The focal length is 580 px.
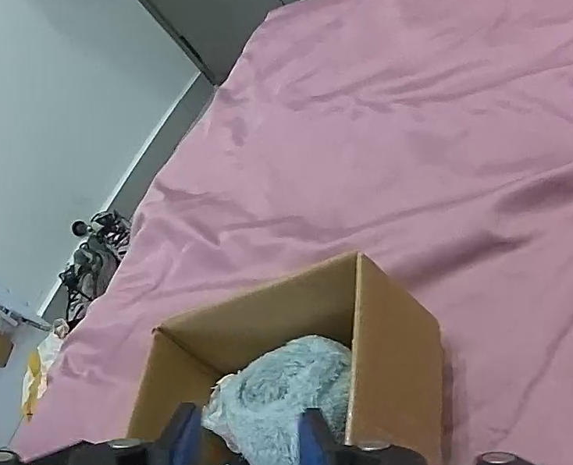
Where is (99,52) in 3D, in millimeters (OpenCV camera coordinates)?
(-515, -513, 1528)

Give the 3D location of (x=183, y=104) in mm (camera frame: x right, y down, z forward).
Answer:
(-313, -396, 1752)

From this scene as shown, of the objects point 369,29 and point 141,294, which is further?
point 369,29

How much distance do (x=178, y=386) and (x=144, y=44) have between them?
1.489 metres

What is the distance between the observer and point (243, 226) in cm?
50.4

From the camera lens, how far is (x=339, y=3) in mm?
653

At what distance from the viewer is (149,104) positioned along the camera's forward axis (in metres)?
1.670

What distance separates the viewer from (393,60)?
0.522 metres

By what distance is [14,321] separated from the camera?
1.579m

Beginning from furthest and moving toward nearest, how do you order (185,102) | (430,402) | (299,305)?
1. (185,102)
2. (299,305)
3. (430,402)

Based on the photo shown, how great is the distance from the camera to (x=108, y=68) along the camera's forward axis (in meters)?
1.556

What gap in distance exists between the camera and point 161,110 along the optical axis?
1.704 meters

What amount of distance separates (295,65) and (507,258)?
14.41 inches

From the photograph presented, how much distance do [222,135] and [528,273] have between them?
0.384 meters

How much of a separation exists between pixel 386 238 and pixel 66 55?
134.3 cm

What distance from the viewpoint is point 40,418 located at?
503 mm

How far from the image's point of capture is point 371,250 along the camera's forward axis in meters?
0.392

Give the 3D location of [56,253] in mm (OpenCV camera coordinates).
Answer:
(-615, 51, 1484)

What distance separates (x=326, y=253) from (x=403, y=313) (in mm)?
146

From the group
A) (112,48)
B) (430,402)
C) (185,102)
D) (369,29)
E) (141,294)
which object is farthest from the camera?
(185,102)

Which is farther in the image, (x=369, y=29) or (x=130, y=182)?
(x=130, y=182)

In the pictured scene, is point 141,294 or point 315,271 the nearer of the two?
point 315,271

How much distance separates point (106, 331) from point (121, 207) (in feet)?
3.700
